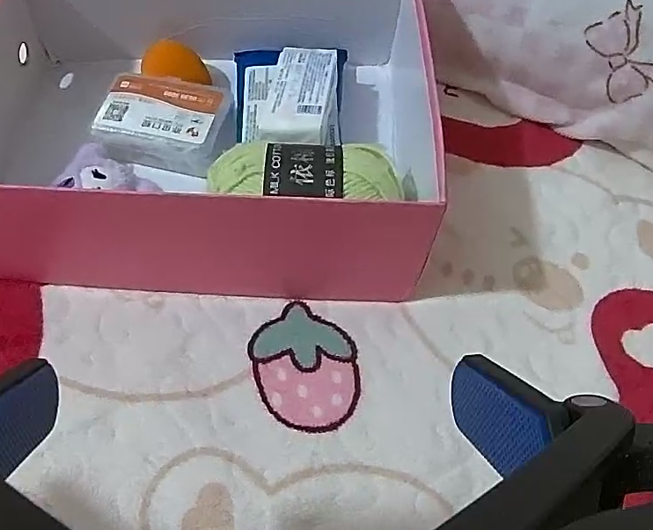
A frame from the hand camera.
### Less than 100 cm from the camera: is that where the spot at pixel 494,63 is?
Yes.

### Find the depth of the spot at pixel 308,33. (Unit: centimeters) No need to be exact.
46

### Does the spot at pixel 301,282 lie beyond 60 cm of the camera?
No.

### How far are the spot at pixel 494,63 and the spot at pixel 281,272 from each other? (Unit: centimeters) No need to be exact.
23

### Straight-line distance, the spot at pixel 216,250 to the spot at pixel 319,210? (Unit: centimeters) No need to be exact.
7

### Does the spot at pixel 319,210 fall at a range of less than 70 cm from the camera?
Yes.

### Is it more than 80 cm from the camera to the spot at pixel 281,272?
No.

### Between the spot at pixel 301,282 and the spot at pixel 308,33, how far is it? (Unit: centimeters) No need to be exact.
20

